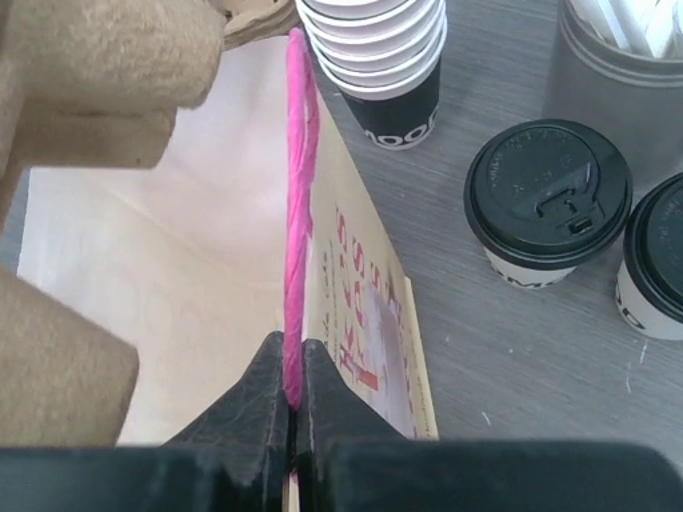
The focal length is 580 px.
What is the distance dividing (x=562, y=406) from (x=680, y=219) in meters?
0.155

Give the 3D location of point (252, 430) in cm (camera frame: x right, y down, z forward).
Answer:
(-1.3, 2.6, 8.5)

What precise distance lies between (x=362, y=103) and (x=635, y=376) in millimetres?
264

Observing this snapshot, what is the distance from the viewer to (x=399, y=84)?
1.265 ft

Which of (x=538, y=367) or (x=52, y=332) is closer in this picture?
(x=52, y=332)

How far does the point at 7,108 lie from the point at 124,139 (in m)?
0.041

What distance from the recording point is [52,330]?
8.6cm

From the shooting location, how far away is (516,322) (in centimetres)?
42.4

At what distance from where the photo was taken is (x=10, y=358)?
3.14 inches

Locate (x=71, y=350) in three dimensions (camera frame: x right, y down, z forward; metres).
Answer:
(-0.042, 0.015, 0.087)

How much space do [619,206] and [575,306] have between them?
0.125m

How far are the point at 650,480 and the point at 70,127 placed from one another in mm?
118

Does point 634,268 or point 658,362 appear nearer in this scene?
point 634,268

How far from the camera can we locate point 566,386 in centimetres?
40.4

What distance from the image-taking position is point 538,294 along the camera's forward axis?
427 millimetres

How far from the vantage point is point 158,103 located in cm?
11.4

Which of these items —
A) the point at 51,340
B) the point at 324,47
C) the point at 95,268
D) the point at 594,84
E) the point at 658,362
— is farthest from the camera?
the point at 658,362

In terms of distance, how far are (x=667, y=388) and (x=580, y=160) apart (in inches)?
6.84

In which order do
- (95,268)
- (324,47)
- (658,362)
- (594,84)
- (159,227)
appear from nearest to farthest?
1. (95,268)
2. (159,227)
3. (594,84)
4. (324,47)
5. (658,362)

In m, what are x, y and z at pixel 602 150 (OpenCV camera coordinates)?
(0.144, -0.058, 0.330)

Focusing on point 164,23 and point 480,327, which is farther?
point 480,327

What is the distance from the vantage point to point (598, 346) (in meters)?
0.407

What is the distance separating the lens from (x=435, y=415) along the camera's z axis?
0.416 meters
